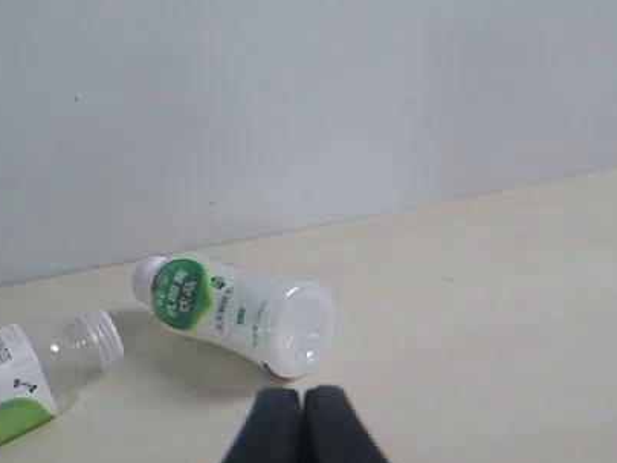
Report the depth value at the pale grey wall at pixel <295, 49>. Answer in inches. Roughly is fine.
Roughly 25 inches
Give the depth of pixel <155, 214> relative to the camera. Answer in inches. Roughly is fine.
Roughly 28 inches
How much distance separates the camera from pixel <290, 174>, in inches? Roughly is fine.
Roughly 27 inches
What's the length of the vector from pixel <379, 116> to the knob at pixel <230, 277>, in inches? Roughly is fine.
This photo doesn't show any knob.
